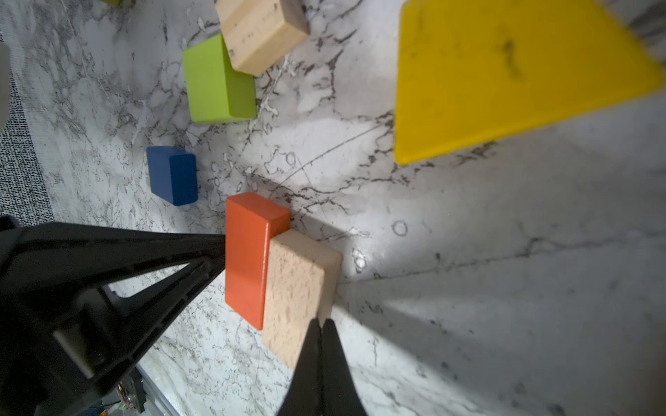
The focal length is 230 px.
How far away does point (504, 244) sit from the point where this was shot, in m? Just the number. 0.067
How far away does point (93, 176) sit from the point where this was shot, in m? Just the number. 0.273
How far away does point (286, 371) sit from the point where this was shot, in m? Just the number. 0.138
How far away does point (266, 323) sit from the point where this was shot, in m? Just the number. 0.113
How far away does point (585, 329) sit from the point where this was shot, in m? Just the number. 0.061
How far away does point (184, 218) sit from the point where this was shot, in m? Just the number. 0.169
